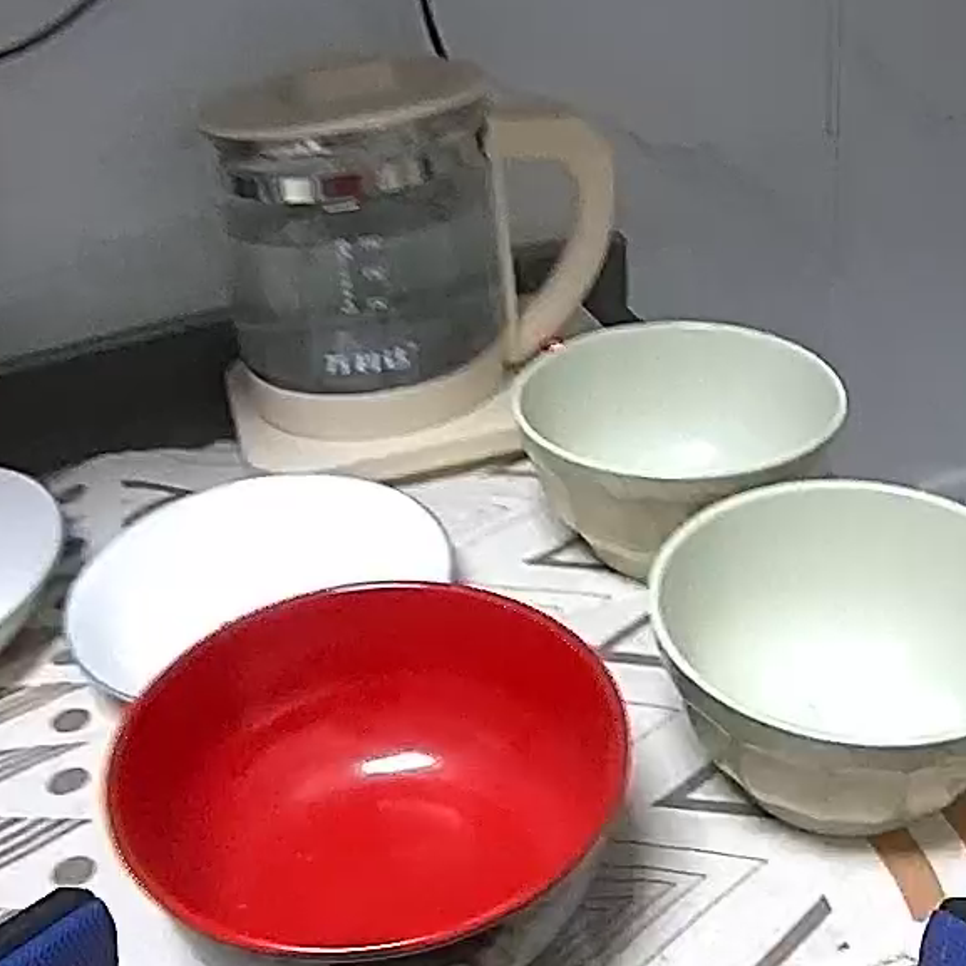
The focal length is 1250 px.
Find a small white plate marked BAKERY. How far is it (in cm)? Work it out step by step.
Location: (206, 560)
Edge pixels: (66, 632), (415, 501)
Apparent size = √((415 − 66)² + (632 − 501)²) = 373 px
Physical size ≈ 16.8 cm
Depth = focal length × physical size ÷ apparent size = 1250 × 16.8 ÷ 373 = 56.3 cm
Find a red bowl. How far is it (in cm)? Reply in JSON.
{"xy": [364, 770], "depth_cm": 44.4}
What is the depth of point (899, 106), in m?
0.82
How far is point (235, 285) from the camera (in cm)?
61.4
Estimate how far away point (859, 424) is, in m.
0.97
